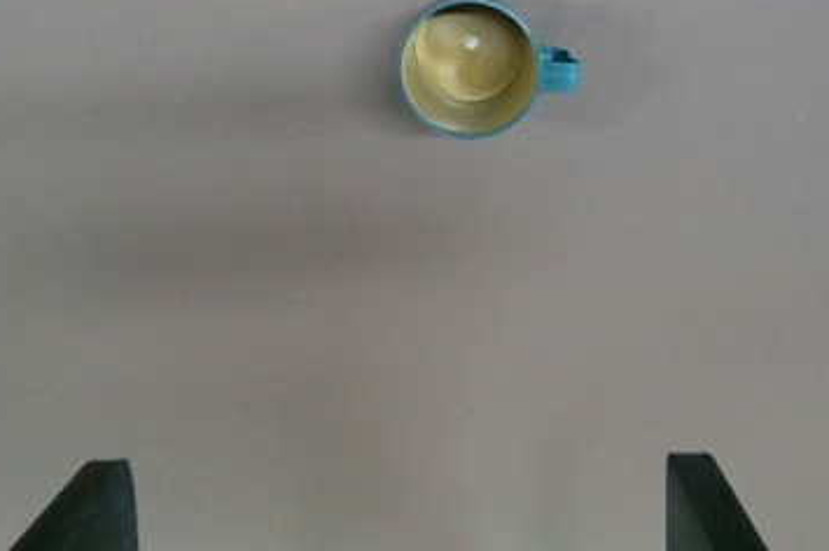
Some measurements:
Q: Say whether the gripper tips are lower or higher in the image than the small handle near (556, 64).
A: lower
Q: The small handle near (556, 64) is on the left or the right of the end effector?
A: right
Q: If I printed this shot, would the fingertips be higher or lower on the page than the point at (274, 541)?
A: higher
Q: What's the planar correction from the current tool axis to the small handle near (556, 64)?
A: right 7.6 centimeters and up 6.2 centimeters
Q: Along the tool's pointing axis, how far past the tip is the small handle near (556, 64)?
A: 42.2 centimeters
